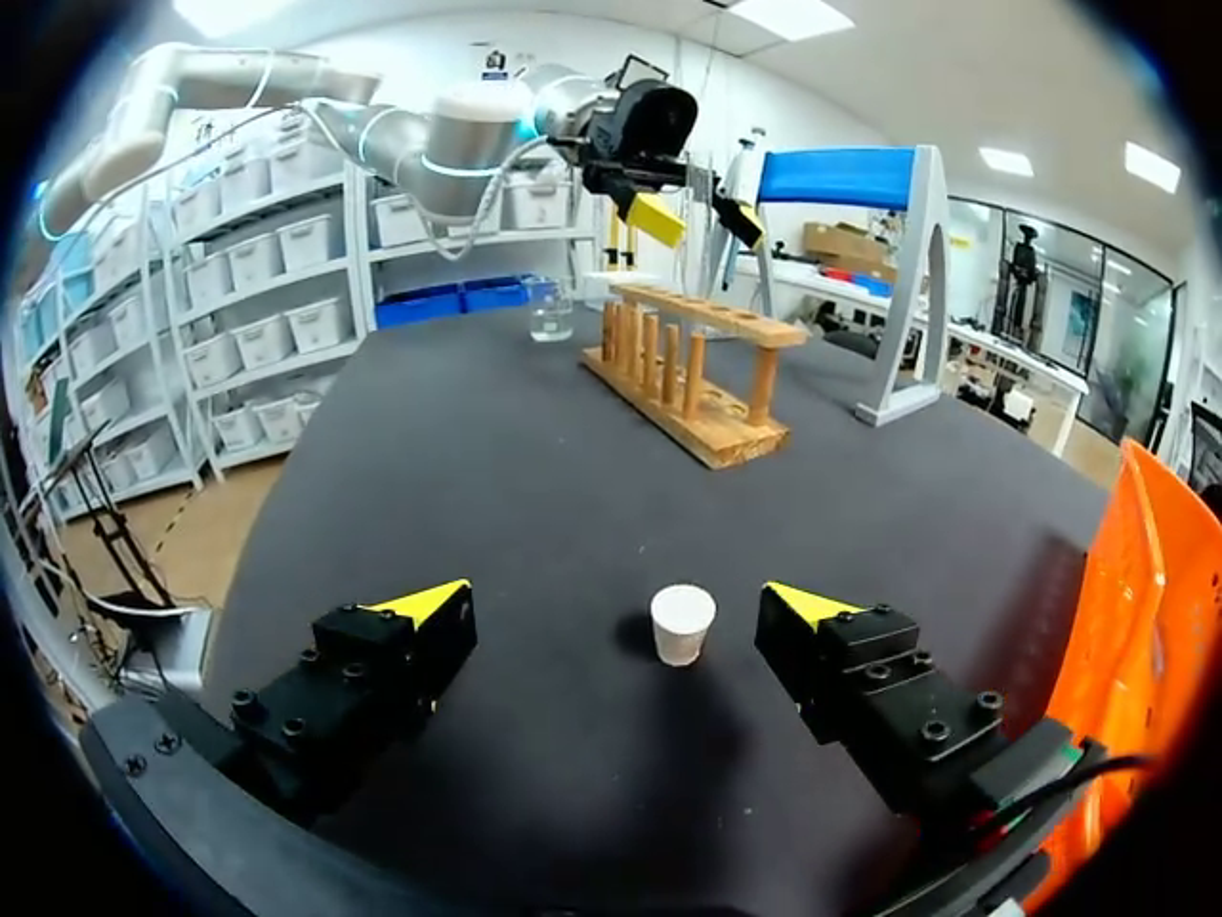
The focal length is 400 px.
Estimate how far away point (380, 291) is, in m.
1.844
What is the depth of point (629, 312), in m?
0.333
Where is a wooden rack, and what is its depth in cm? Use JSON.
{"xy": [728, 430], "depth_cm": 26.2}
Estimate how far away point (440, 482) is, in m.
0.231
